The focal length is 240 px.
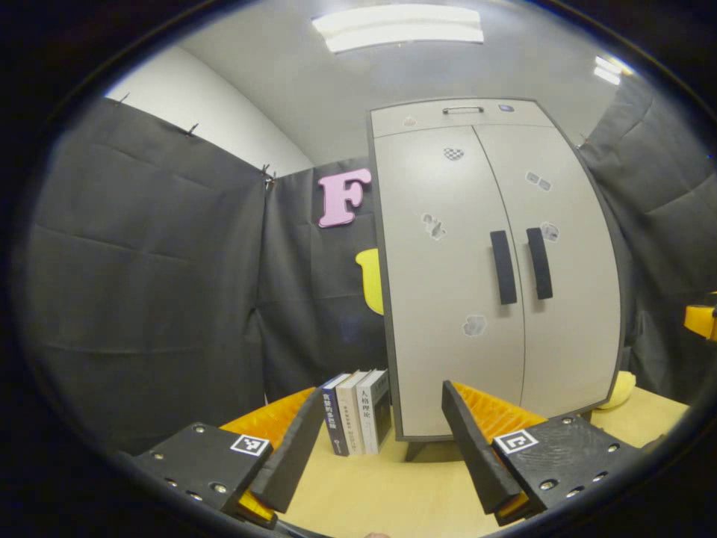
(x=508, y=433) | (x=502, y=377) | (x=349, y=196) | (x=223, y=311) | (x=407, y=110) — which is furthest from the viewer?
(x=349, y=196)

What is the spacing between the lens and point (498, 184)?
1.358 feet

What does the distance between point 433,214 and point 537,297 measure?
27.8cm

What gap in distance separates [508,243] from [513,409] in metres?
0.401

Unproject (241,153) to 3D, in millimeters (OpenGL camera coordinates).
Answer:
(-845, 919, -1364)

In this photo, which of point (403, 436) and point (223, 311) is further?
point (223, 311)

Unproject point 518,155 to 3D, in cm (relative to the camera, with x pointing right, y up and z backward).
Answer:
(36.1, 30.5, -40.1)

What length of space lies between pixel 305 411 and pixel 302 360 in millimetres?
1109

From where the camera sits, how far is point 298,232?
46.25 inches

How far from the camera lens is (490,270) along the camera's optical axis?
403 mm

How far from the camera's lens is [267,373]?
3.569 feet

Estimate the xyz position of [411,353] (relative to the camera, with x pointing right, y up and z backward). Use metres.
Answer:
(0.103, -0.193, -0.443)

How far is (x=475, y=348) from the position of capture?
0.396m

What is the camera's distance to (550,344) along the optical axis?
0.338m

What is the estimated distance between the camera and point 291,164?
2043 millimetres

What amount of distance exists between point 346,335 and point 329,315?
0.134 metres

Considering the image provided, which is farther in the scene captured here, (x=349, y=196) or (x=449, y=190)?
(x=349, y=196)

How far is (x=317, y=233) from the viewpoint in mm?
1158

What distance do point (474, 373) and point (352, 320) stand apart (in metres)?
0.731

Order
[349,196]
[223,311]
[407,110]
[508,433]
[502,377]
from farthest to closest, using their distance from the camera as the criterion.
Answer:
[349,196]
[223,311]
[407,110]
[502,377]
[508,433]

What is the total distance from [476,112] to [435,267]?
19.73 inches

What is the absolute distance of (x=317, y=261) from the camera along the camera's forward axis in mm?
1138
